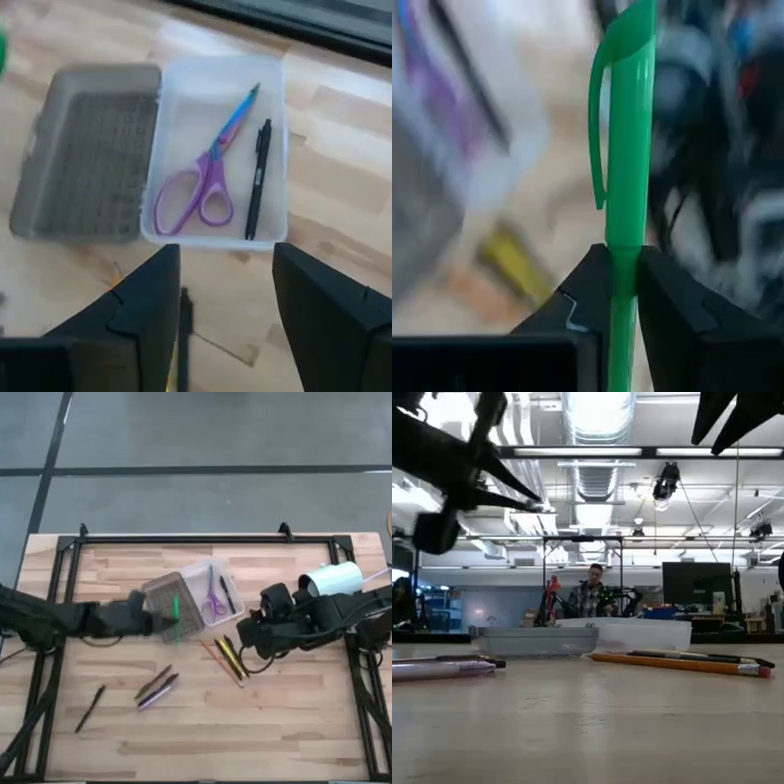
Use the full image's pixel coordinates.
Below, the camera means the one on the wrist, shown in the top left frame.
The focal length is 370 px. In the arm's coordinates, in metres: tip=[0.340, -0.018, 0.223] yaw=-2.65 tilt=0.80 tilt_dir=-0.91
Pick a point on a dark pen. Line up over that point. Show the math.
Dark pen: at (257, 178)
Spot straight below the gripper: (261, 334)
Gap right in the picture ≈ 0.007 m
Gap up in the picture ≈ 0.148 m
Picture right, in the arm's axes = (cos(yaw), sin(yaw)) = (cos(-2.65), sin(-2.65)) = (-0.882, -0.472)
Picture up, in the arm's axes = (-sin(yaw), cos(yaw)) = (0.472, -0.882)
Move = gap right × picture right + gap up × picture up = 0.007 × (-0.882, -0.472) + 0.148 × (0.472, -0.882) = (0.064, -0.134) m
Target = tip + move = (0.340, -0.018) + (0.064, -0.134) = (0.404, -0.152) m
Distance to move = √(0.064² + (-0.134)²) = 0.148 m
Lined up before moving (within 0.02 m)? 0.148 ≥ 0.02, so no
